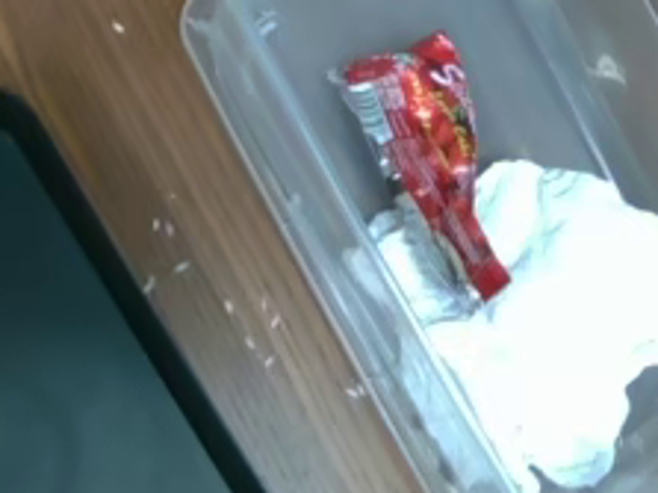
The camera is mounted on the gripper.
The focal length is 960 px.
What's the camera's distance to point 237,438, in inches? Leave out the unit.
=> 17.8
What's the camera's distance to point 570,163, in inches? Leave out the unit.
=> 20.0
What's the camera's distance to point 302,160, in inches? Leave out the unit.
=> 16.5
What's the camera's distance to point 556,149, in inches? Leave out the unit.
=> 20.0
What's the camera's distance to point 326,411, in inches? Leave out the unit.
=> 18.3
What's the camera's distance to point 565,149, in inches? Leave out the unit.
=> 20.0
